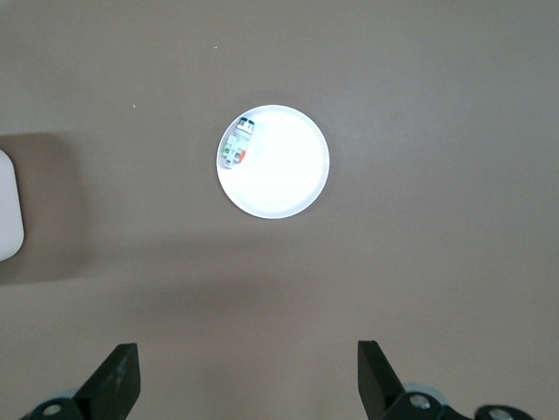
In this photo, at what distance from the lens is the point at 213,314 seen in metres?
0.648

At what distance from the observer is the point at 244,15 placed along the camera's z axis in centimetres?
60.5

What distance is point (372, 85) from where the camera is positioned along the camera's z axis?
0.613m

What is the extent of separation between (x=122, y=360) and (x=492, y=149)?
0.654m

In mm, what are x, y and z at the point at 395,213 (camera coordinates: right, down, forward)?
(195, 7, 630)

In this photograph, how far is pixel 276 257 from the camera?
639 millimetres

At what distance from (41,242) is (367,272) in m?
0.571

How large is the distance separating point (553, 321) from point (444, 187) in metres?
0.304

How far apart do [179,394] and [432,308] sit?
475mm

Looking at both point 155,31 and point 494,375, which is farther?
point 494,375

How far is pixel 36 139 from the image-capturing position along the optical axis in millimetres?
625

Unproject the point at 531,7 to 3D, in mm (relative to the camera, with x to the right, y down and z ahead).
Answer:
(402, -324, 599)

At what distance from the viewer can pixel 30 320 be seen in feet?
2.141

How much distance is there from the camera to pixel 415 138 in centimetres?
61.9

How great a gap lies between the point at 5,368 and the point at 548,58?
3.542 feet

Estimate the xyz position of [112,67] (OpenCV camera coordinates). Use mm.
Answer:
(-279, -238, 615)

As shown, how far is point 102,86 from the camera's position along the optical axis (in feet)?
2.026

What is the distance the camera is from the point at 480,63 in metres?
0.608

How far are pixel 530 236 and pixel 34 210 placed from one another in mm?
855
